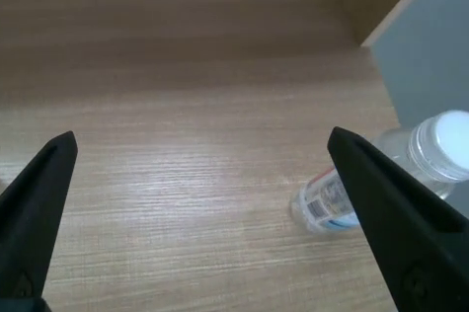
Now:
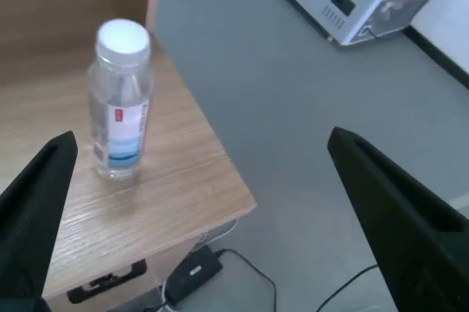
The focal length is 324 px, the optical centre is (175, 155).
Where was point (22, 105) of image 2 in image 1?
[223, 118]
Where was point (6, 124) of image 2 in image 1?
[206, 138]
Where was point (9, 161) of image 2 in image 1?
[206, 180]
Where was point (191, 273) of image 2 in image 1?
hidden
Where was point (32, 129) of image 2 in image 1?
[230, 149]
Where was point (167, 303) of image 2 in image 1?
hidden
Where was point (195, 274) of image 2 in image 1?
hidden
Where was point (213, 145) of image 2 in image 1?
hidden
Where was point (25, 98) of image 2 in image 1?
[226, 110]
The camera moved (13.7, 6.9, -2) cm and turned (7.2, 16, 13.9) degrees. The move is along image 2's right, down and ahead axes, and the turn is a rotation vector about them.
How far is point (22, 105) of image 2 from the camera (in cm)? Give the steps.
Match in image 1: (223, 118)
Lens distortion: small
Without the rotation = (223, 118) rotated by (-7.2, -16, -13.9) degrees = (127, 159)
Shift in x = 127 - 22 = 105 px
Pixels from centre = 127 - 175 = -48 px
Depth = (focal length * move right - pixels from centre * move ahead) / shift = (324 * 13.7 - (-48) * (-2)) / 105 = (4438.8 - 96) / 105 = 4342.8 / 105 = 41.4 cm
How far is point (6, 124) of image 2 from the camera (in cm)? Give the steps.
Match in image 1: (206, 138)
Lens distortion: small
Without the rotation = (206, 138) rotated by (-7.2, -16, -13.9) degrees = (115, 183)
Shift in x = 115 - 6 = 109 px
Pixels from centre = 115 - 175 = -60 px
Depth = (focal length * move right - pixels from centre * move ahead) / shift = (324 * 13.7 - (-60) * (-2)) / 109 = (4438.8 - 120) / 109 = 4318.8 / 109 = 39.6 cm
